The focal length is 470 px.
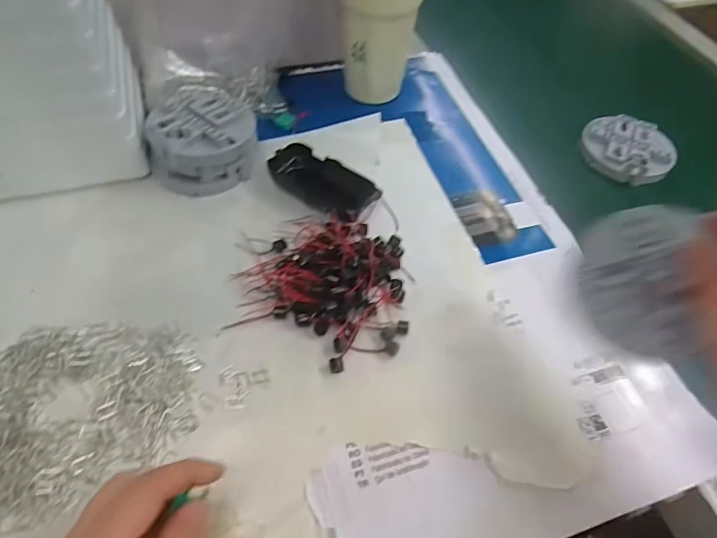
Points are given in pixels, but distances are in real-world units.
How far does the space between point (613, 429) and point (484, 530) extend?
0.13 m

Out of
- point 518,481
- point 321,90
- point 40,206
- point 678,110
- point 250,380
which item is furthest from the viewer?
point 678,110

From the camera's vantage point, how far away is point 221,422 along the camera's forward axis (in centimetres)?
34.8

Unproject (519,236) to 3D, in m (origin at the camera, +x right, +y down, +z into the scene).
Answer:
(0.161, -0.033, 0.465)

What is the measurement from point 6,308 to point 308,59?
440 millimetres

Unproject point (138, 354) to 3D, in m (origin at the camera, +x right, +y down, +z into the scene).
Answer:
(-0.175, 0.068, 0.370)

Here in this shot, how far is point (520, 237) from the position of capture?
1.525ft

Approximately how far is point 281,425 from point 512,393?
18.3 centimetres

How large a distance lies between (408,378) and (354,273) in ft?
0.32

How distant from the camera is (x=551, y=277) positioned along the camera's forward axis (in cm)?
43.0

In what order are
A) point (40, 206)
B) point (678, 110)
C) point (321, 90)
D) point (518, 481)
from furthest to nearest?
1. point (678, 110)
2. point (321, 90)
3. point (40, 206)
4. point (518, 481)

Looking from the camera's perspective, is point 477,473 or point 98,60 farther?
point 98,60

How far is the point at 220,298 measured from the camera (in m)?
0.40

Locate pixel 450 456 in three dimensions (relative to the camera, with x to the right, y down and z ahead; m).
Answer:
(0.068, 0.138, 0.343)

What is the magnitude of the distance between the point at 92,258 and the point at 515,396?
0.38 m

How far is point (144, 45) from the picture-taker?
514 millimetres

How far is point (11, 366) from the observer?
0.36 m

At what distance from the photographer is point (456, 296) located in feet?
1.36

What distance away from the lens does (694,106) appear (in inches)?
27.49

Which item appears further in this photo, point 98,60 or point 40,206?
point 40,206

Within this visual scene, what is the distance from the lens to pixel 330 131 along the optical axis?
0.52 metres

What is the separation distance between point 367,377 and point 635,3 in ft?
2.46
